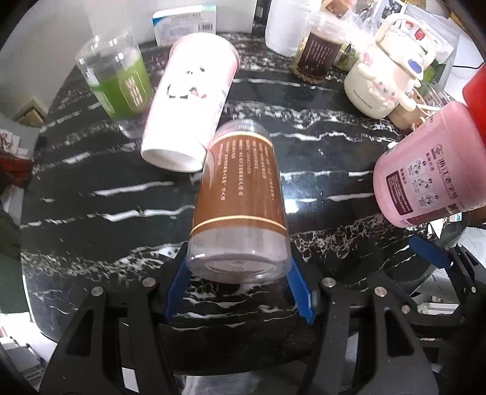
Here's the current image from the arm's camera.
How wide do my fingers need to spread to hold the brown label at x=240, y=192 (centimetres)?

About 5.0 centimetres.

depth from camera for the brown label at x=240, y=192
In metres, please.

About 0.102 metres.

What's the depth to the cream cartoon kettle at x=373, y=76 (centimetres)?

About 16.2 centimetres.

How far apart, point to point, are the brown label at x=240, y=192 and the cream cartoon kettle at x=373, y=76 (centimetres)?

About 24.5 centimetres.

